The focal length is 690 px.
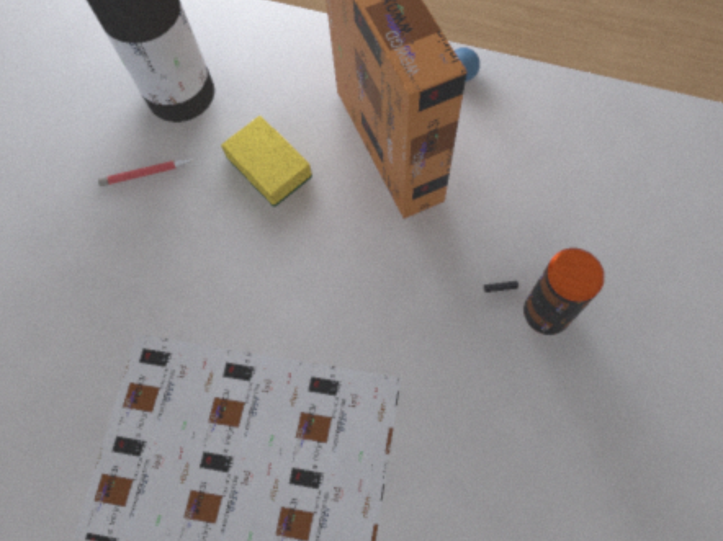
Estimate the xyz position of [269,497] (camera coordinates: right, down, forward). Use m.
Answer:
(-0.093, 0.229, 0.707)

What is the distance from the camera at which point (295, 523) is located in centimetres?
69.7

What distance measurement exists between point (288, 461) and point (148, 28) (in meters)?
0.469

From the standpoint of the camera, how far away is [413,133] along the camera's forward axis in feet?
2.049

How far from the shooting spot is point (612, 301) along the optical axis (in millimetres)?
761

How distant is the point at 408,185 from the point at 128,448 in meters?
0.401

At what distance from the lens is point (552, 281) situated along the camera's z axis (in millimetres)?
634

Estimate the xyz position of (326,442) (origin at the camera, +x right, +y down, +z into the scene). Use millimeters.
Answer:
(-36, 178, 722)

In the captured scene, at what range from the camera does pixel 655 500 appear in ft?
2.265

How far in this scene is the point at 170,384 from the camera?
0.749 meters

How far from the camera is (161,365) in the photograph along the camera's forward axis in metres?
0.757

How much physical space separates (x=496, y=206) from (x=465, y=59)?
7.40 inches

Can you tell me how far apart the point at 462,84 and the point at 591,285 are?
21.9 cm

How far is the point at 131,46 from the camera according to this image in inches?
28.34

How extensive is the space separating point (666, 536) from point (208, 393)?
19.09 inches

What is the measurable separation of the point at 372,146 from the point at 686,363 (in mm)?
421

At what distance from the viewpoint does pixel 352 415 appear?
0.730 metres

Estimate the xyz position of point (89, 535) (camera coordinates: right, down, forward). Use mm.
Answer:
(-270, 263, 702)
